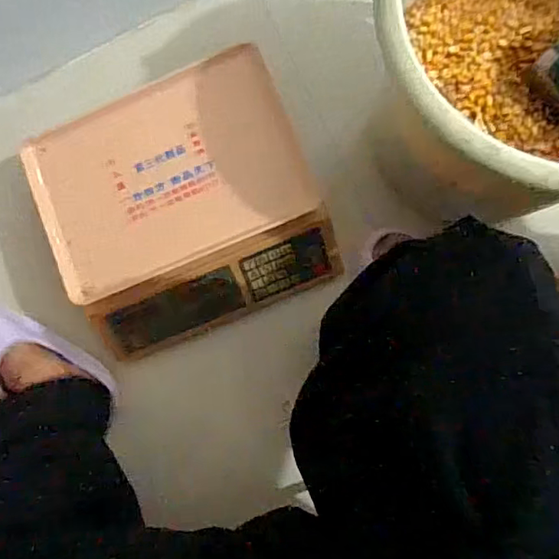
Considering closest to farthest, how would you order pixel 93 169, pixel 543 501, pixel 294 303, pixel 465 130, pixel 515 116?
pixel 543 501 < pixel 465 130 < pixel 515 116 < pixel 93 169 < pixel 294 303

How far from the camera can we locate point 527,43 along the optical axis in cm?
60.7

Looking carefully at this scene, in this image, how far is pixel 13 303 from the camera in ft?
2.427

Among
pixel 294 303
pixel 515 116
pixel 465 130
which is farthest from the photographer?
pixel 294 303

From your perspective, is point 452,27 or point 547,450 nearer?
point 547,450

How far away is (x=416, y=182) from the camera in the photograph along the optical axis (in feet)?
2.415

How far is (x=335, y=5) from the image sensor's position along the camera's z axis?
0.762m

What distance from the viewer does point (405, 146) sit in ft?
2.427

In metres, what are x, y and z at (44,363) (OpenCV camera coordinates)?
(-0.297, 0.106, 0.646)

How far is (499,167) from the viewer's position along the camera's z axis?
457mm

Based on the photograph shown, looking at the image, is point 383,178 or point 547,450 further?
point 383,178

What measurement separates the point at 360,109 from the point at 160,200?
308 millimetres

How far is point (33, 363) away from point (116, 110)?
1.098 feet

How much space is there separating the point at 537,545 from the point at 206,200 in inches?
18.56

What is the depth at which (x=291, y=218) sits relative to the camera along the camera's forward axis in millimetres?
667

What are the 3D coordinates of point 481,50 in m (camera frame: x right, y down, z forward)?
(0.201, -0.232, 0.589)

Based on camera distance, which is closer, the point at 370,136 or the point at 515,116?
the point at 515,116

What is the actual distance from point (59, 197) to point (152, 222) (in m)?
0.122

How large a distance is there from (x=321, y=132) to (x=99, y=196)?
0.331 m

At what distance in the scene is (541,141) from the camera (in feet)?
1.914

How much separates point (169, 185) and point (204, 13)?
305mm

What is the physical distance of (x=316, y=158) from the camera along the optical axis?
0.798 metres

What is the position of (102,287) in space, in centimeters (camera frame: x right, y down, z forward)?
(-22.0, 1.0, 64.6)
